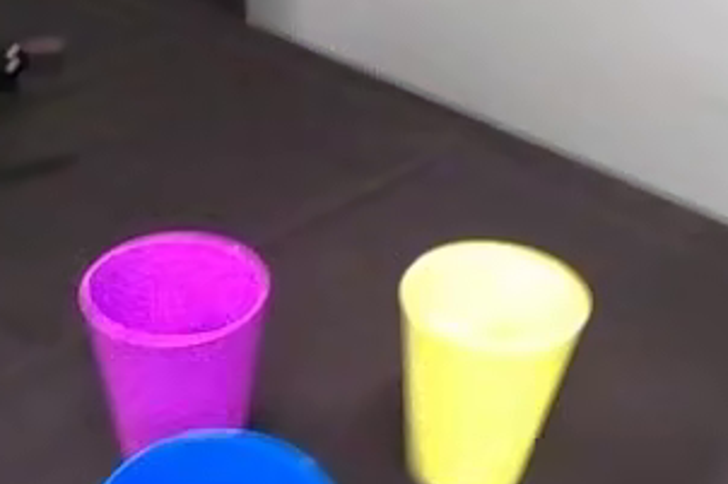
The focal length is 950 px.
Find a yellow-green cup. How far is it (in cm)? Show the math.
Pixel: (492, 311)
Edges: (419, 482), (517, 246)
Span in pixels = sqrt((517 - 419)^2 + (482 - 246)^2) = 256 px
True span ≈ 9.7 cm
Depth = focal length * true span / span in pixels = 950 * 9.7 / 256 = 36.0 cm
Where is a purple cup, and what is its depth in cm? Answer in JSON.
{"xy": [172, 304], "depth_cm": 36.1}
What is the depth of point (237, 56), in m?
0.708
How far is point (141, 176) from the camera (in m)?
0.552
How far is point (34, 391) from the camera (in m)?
0.398
